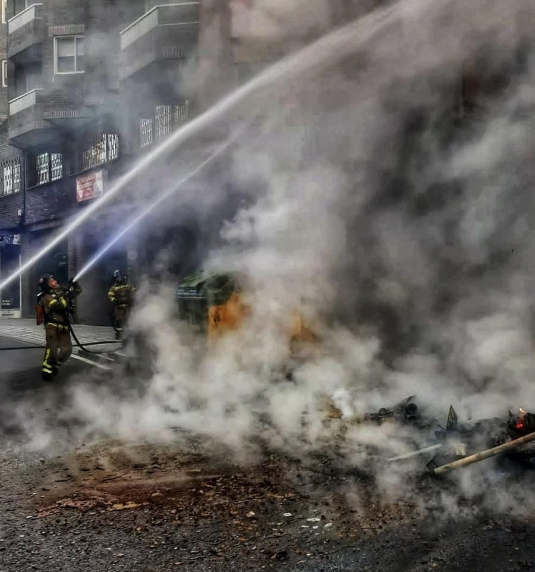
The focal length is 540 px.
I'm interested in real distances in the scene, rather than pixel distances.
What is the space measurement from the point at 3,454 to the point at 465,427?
9.86ft

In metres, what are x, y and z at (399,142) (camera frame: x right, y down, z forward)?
(1.38, -1.49, 5.62)

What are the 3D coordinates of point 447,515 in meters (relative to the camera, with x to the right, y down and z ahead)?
(0.85, 1.08, 2.54)

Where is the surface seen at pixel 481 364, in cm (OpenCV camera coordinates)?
(170, 62, 429)

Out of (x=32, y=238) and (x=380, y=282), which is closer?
(x=380, y=282)

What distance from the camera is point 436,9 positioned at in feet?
16.3

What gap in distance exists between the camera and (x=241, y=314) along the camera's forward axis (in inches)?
209

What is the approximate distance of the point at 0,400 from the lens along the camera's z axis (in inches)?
206

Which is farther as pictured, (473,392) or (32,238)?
(32,238)

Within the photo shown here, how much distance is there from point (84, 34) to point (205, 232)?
29.8 feet

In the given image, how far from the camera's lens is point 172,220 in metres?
8.95

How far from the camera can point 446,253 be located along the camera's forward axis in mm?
5219

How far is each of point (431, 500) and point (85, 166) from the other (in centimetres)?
1345

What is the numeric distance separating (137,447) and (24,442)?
89cm

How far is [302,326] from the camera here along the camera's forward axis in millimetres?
5184

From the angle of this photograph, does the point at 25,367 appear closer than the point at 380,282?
No

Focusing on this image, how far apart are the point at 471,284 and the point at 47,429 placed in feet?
12.6

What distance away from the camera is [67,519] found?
105 inches

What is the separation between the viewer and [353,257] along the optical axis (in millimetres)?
5785

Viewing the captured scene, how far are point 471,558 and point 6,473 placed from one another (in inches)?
106

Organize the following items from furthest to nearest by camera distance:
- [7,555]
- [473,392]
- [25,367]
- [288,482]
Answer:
[25,367], [473,392], [288,482], [7,555]

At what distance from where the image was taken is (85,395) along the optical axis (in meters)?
5.27

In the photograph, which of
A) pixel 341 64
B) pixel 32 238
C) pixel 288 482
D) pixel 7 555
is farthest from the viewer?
pixel 32 238
